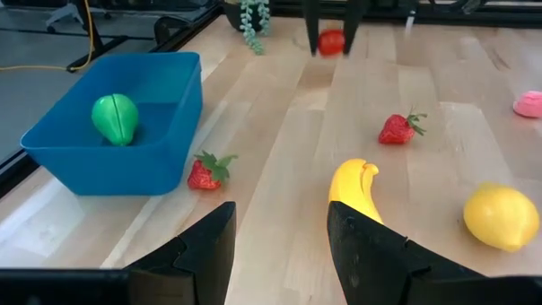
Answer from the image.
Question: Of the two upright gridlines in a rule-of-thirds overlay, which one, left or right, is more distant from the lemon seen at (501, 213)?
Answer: left

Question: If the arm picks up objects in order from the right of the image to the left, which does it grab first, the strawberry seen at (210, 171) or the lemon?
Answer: the lemon

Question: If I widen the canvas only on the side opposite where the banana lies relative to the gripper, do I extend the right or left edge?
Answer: left

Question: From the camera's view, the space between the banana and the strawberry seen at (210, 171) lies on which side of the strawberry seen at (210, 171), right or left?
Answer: right

